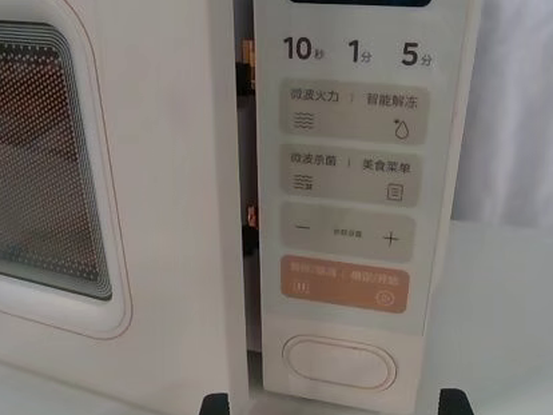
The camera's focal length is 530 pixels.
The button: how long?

Best guess, 57 mm.

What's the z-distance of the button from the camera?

I'd say 261 mm.

